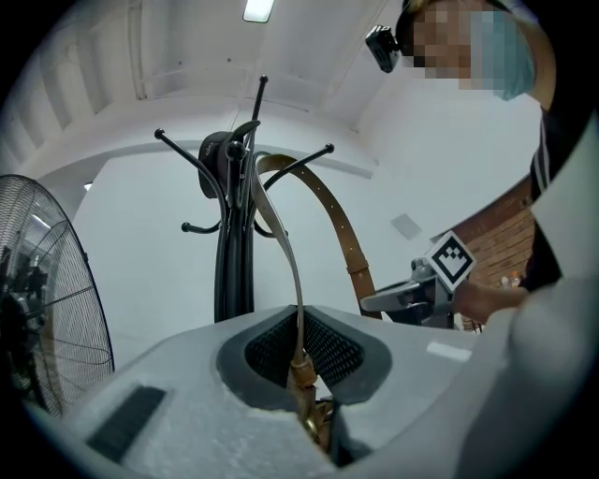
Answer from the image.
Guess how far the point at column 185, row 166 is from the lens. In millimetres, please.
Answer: The point at column 185, row 166 sits about 672 mm away.
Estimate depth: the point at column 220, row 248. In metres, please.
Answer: 0.20 m or so.
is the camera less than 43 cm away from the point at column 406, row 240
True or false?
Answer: False.
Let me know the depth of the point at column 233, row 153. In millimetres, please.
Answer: Close to 129 mm.
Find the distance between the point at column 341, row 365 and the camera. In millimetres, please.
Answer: I'd estimate 63 mm.
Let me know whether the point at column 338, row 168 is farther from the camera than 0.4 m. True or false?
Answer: True.
